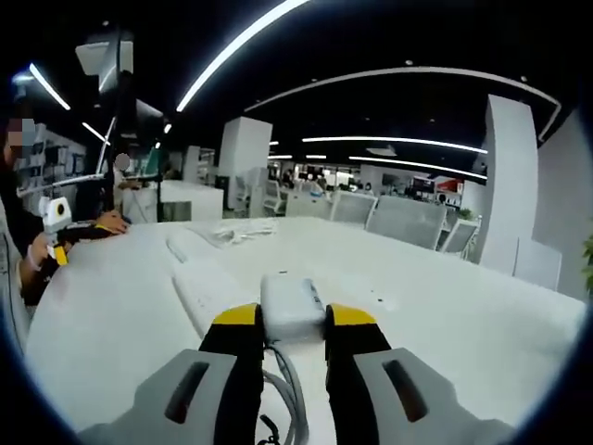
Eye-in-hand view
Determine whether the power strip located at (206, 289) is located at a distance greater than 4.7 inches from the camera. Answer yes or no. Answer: yes
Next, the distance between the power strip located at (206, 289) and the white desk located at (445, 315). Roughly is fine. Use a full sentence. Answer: The distance from the power strip located at (206, 289) to the white desk located at (445, 315) is 17 inches.
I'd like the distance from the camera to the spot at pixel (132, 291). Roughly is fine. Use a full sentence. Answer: In camera coordinates, the spot at pixel (132, 291) has a depth of 9 inches.
